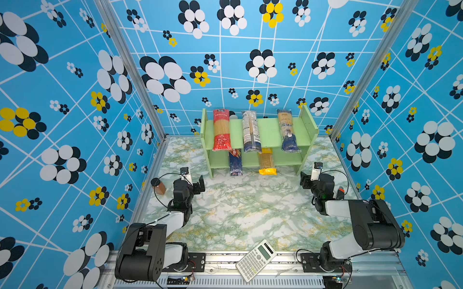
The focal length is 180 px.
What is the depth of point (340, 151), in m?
1.19
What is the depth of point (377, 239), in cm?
44.2
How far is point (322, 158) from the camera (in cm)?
110.3
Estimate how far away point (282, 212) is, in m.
0.89
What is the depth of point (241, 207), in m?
0.91
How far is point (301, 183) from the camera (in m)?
0.89
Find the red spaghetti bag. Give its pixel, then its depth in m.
(221, 139), 0.779 m
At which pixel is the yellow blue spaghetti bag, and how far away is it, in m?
(289, 144), 0.762 m
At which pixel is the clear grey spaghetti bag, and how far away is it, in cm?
(251, 140), 78.6 cm
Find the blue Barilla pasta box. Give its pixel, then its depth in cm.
(235, 163), 87.5 cm
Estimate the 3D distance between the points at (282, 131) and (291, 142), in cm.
9.1
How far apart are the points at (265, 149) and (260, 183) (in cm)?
19.7
